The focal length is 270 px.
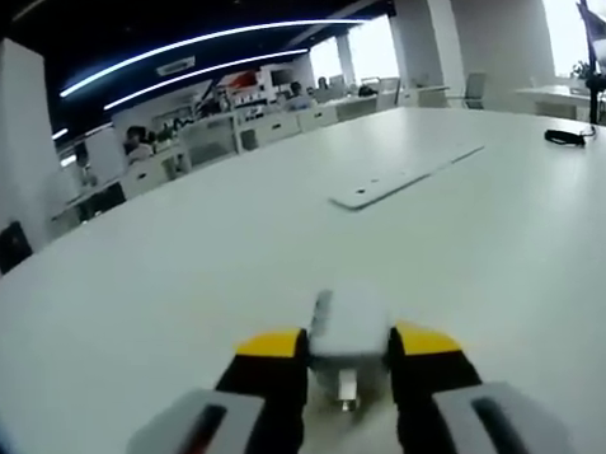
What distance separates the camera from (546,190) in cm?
20.3

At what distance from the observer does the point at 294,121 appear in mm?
2153

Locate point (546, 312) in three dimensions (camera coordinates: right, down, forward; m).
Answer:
(0.138, 0.055, 0.101)

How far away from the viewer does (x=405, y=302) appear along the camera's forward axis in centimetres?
15.5

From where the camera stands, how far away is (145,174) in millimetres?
1781

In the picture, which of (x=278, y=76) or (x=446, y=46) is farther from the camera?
(x=278, y=76)

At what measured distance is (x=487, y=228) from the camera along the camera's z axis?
18.9 cm

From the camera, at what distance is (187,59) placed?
4808mm

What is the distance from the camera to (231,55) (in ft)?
17.78

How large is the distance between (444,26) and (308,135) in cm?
402.6

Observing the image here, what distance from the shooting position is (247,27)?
12.942 feet

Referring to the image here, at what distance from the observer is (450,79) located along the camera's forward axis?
3.19 metres

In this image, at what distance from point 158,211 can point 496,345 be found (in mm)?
560

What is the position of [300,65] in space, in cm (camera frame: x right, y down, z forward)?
(-19.2, -416.3, 608.1)

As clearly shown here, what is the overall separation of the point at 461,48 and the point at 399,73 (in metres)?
1.62

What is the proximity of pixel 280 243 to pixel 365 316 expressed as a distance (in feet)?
0.56

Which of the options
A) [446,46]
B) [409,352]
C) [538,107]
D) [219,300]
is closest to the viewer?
[409,352]

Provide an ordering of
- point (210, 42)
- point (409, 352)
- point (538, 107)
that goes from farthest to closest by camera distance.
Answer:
1. point (210, 42)
2. point (538, 107)
3. point (409, 352)

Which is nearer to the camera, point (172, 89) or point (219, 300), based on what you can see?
point (219, 300)

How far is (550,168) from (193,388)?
44.6 centimetres

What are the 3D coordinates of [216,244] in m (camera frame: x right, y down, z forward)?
(-0.099, 0.021, 0.296)

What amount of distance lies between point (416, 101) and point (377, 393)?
327.8 centimetres

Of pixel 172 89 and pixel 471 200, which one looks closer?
pixel 471 200
